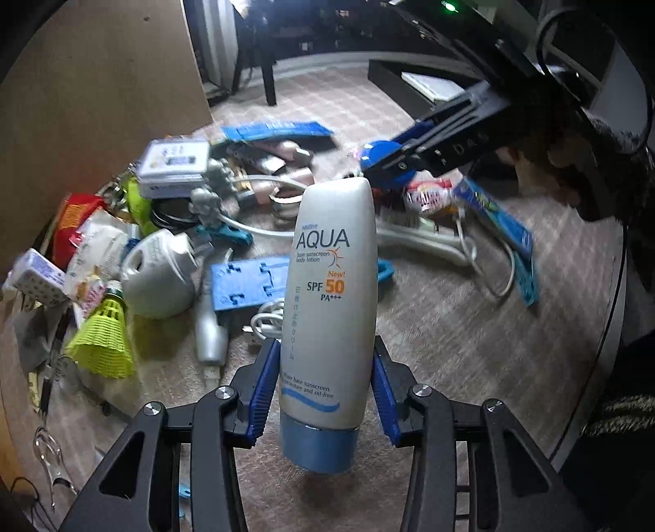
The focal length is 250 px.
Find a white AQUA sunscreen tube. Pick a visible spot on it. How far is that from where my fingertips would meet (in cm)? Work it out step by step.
Where the fingertips would meet: pixel (323, 343), depth: about 13.1 cm
White AQUA sunscreen tube: pixel (332, 303), depth: about 9.7 cm
Ahead = object depth - fingertip depth = 9.7 - 13.1 = -3.4 cm
Right of the fingertips: about 0.3 cm
Down from the fingertips: about -2.5 cm
Distance = sqrt(ahead^2 + right^2 + down^2) = sqrt((-3.4)^2 + 0.3^2 + (-2.5)^2) = 4.2 cm
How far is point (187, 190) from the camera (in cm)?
18.8
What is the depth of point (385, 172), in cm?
16.5
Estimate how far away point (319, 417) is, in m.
0.090
